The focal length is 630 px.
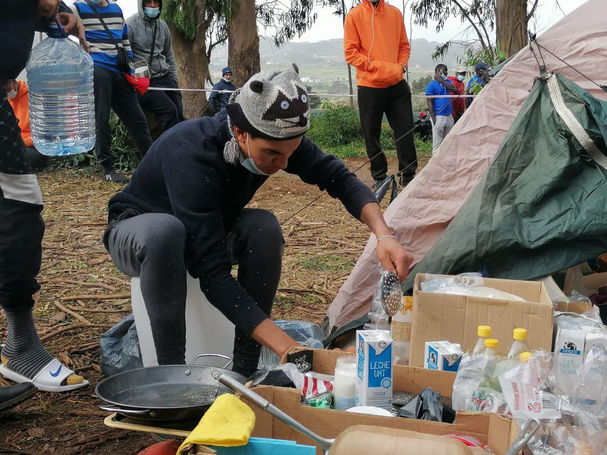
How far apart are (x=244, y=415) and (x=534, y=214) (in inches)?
59.7

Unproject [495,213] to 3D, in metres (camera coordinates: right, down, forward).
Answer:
(0.72, -0.05, 2.35)

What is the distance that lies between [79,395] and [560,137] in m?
2.06

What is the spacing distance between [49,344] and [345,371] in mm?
1728

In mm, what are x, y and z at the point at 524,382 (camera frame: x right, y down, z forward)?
(479, 336, 1362)

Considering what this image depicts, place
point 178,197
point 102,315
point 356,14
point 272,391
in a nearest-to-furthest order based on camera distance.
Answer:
point 272,391
point 178,197
point 102,315
point 356,14

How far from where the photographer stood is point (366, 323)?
233 centimetres

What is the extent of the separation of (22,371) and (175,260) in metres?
0.87

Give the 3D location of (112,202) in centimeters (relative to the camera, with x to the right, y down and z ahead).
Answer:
(-72, -9, 236)

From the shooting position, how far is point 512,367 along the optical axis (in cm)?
157

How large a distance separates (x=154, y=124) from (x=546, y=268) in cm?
622

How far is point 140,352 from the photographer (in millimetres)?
2357

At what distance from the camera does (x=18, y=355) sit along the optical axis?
237cm

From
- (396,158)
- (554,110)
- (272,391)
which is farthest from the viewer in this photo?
(396,158)

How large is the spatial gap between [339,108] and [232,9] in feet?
17.6

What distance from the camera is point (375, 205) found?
2303 mm

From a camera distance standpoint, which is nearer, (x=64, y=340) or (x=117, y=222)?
(x=117, y=222)

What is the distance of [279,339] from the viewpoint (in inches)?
69.1

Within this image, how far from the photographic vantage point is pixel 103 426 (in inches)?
84.7

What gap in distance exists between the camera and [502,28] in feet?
25.1

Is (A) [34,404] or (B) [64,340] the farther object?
(B) [64,340]

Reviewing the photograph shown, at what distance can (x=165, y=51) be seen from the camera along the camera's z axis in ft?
21.7

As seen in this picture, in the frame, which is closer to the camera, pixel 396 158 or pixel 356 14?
pixel 356 14
